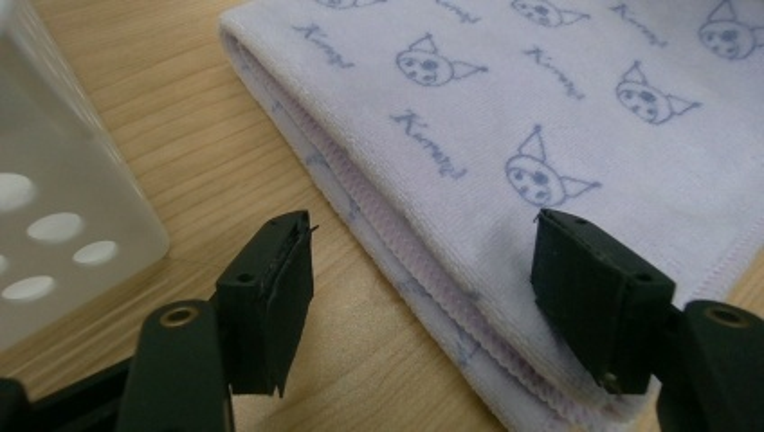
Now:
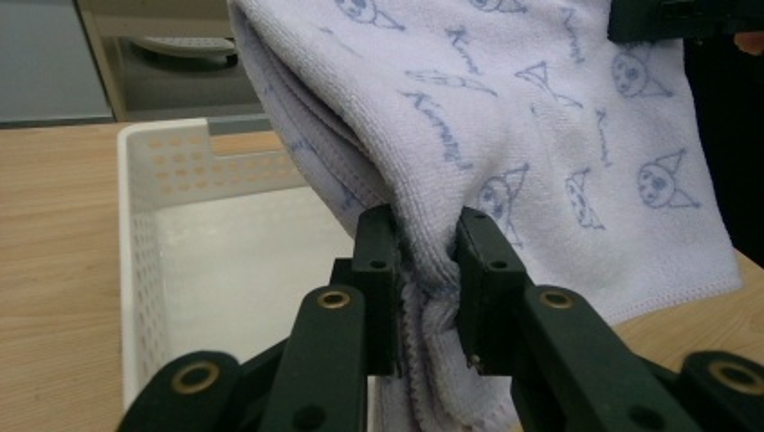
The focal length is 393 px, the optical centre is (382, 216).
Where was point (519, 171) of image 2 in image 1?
moved
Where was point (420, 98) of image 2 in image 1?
moved
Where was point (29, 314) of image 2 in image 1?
out of view
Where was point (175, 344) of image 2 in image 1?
out of view
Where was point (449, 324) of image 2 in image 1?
moved
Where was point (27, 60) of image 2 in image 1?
out of view
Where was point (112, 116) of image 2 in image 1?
out of view
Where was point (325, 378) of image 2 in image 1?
on the gripper
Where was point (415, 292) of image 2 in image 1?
moved
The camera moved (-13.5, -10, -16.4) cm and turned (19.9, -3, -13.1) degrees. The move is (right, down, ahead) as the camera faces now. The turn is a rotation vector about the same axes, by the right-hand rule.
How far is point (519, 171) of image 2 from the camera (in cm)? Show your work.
In image 1: it moved, so can't triangulate
Estimated depth ≈ 12.7 cm
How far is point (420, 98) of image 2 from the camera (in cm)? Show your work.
In image 1: it moved, so can't triangulate
Estimated depth ≈ 10.2 cm
